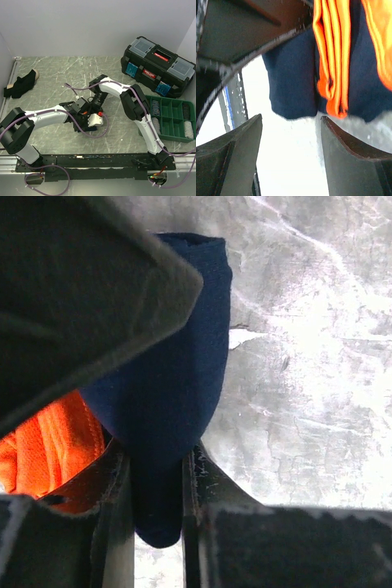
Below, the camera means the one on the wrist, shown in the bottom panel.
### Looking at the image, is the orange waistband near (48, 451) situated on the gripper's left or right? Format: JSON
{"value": "left"}

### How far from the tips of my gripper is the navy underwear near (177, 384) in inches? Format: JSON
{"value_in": 2}

